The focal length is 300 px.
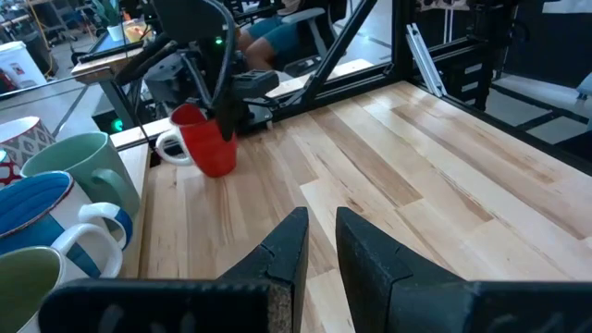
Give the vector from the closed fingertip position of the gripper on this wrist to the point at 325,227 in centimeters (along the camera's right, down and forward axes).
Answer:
(2.3, 5.1, 25.4)

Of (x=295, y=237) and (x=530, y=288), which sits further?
(x=295, y=237)

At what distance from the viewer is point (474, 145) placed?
434 millimetres

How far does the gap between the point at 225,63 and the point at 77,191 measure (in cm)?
19.8

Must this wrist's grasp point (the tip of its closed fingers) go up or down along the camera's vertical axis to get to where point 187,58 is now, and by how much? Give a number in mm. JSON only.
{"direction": "up", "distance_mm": 145}

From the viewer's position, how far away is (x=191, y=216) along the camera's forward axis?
0.42 m

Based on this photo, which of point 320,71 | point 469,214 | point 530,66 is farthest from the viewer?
point 530,66

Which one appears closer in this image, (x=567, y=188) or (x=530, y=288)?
(x=530, y=288)

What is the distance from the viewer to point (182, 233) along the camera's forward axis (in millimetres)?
396

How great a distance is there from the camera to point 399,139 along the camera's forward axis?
47.6cm

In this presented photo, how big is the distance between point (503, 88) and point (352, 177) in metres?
2.32

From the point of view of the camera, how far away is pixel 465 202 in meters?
0.36

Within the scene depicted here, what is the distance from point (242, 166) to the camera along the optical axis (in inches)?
19.43

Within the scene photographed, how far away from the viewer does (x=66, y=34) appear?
4.58m

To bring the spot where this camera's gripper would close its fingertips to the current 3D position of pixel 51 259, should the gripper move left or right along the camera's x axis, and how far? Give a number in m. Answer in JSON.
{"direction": "left", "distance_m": 0.192}

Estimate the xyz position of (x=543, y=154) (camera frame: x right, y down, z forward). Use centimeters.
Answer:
(32.6, -1.9, 39.3)

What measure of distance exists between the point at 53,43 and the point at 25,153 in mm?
5693

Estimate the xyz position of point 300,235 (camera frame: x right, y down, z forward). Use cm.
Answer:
(0.1, 1.8, 8.0)

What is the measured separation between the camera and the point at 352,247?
0.08m

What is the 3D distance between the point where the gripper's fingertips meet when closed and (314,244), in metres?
0.25

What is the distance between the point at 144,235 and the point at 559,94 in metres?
2.56

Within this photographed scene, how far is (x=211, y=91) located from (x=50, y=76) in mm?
5328

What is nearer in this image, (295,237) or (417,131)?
(295,237)

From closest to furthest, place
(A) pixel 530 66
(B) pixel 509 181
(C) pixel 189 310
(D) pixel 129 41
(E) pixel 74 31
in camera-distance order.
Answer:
(C) pixel 189 310
(B) pixel 509 181
(D) pixel 129 41
(A) pixel 530 66
(E) pixel 74 31

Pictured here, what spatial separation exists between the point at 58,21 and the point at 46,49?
1.515 feet

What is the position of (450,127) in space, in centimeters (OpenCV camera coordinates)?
(24.5, -6.7, 47.9)

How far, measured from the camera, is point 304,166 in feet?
1.52
